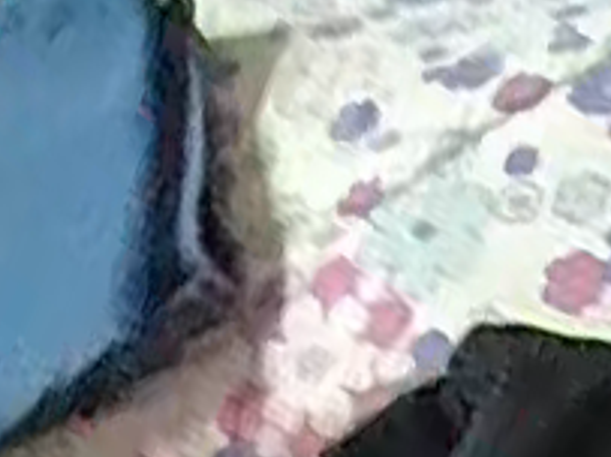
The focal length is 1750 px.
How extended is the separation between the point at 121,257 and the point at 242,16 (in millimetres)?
144

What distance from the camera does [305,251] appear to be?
0.670 m

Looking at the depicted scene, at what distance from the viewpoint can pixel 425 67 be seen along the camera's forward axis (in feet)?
2.322

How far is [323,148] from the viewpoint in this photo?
0.689 m

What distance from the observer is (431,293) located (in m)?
0.642

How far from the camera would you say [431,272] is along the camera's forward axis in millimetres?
645

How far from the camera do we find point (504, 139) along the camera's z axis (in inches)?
25.90

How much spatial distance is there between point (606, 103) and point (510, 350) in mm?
120

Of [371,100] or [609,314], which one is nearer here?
[609,314]

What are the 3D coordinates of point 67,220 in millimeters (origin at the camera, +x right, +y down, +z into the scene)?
(-92, -3, 689)

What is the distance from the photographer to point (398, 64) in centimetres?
71.2

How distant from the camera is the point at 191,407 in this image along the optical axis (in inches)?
26.35

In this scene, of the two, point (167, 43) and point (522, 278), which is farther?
point (167, 43)

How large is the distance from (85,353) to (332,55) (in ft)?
0.533

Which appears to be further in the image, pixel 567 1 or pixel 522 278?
pixel 567 1

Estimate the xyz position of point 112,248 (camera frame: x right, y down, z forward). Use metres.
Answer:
(-0.074, 0.008, 0.680)

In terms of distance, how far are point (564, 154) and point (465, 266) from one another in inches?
2.21

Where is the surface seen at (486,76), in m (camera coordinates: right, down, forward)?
(0.072, -0.060, 0.693)

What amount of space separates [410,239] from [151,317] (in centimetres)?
10.4

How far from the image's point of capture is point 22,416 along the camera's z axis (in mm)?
688

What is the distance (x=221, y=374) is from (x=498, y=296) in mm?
112
